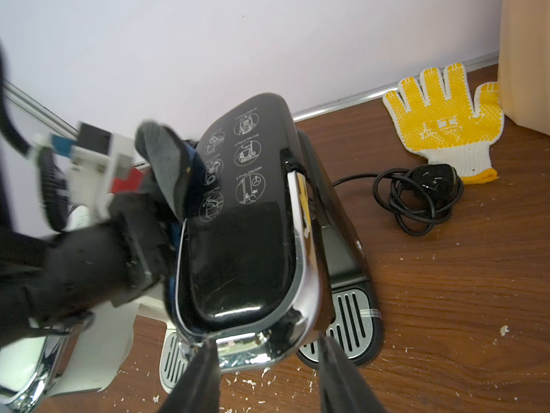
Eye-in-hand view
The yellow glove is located 41 cm from the end effector's fingertips.
